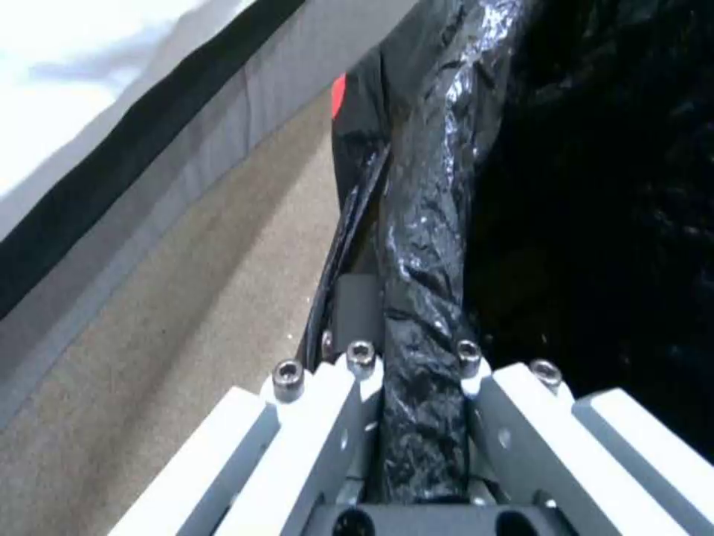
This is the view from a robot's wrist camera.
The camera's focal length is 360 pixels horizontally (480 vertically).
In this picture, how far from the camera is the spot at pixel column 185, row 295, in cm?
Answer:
52.6 cm
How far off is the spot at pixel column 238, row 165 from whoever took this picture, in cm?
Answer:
65.3 cm
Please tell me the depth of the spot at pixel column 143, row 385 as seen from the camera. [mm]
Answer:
463 mm
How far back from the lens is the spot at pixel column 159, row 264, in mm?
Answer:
542 mm
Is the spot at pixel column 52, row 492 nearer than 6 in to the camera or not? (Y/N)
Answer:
N
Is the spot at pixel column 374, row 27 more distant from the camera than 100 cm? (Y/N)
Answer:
N
